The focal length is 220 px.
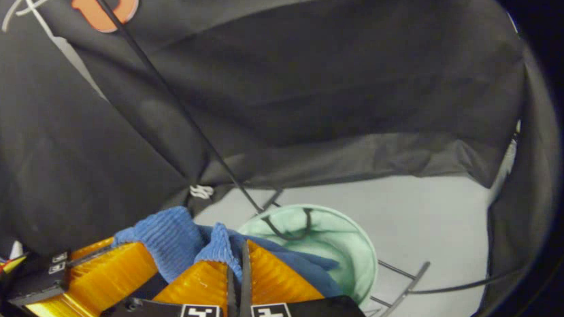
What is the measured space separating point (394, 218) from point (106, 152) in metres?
1.265

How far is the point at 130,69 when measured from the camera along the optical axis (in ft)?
2.009

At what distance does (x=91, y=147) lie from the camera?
632mm

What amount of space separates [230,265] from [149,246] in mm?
72

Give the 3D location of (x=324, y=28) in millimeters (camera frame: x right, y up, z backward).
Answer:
(140, 401, -500)

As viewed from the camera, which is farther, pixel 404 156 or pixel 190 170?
pixel 190 170

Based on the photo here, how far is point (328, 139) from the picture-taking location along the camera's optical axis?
0.925m

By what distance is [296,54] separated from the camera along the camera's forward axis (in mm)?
585

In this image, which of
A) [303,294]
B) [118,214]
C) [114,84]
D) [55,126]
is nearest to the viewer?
[303,294]

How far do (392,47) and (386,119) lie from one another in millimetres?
337

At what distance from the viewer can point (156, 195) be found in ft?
3.276

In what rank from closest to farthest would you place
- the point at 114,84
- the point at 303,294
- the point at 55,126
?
the point at 303,294
the point at 55,126
the point at 114,84

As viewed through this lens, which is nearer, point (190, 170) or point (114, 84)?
point (114, 84)

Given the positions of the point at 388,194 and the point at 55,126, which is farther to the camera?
the point at 388,194

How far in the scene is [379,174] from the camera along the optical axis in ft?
3.229

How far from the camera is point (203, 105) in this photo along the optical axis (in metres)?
0.774

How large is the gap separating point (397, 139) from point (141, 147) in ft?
3.783

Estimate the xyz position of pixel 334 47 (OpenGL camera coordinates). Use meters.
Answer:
(0.170, 0.359, -0.555)

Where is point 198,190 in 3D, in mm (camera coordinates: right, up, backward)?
(-458, -208, -1147)

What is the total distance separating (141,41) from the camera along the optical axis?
51.2cm

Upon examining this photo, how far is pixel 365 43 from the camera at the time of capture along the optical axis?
52.5 centimetres

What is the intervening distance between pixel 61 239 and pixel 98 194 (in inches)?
15.88

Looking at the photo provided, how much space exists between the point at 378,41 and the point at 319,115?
386 mm
